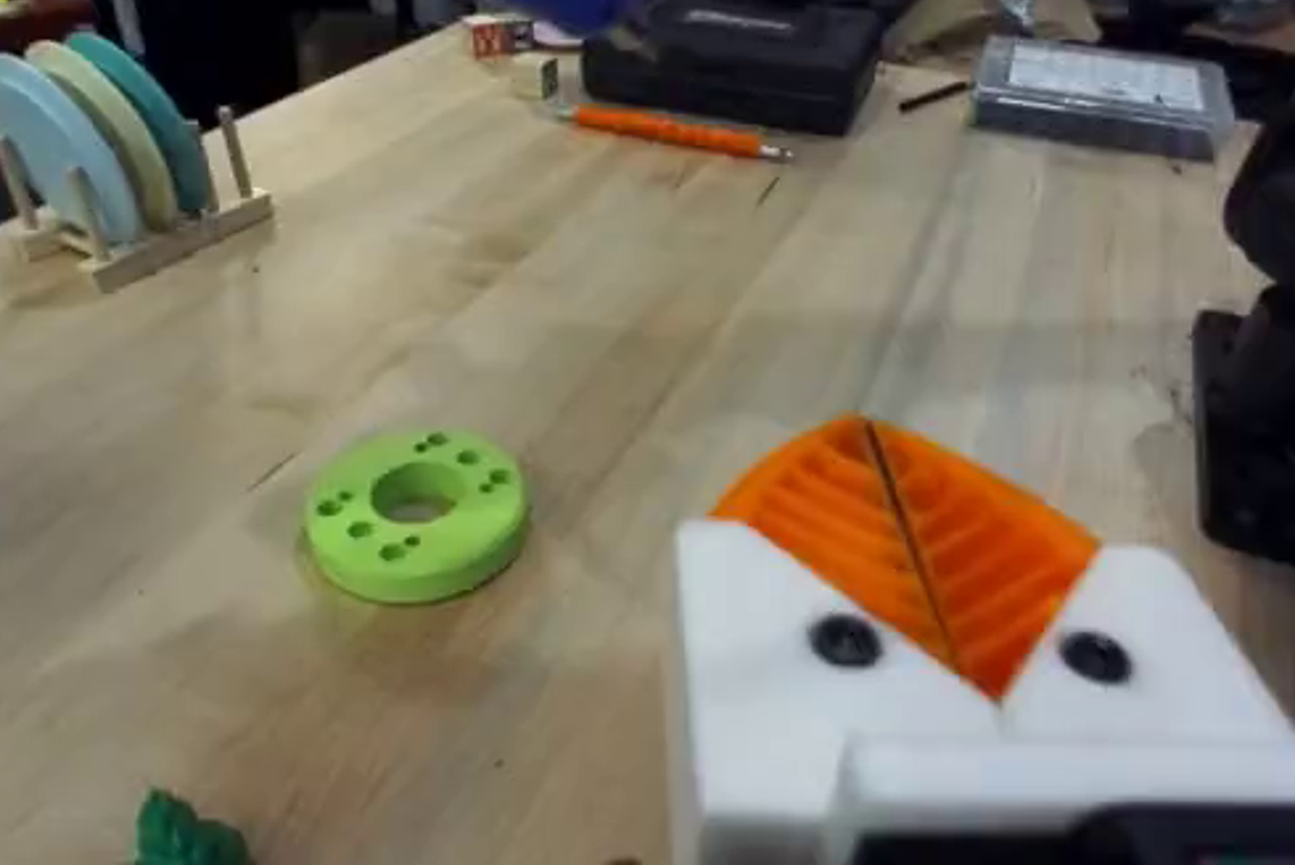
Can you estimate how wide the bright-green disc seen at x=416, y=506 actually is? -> 3.4 in
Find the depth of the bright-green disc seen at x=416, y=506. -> 16.1 in
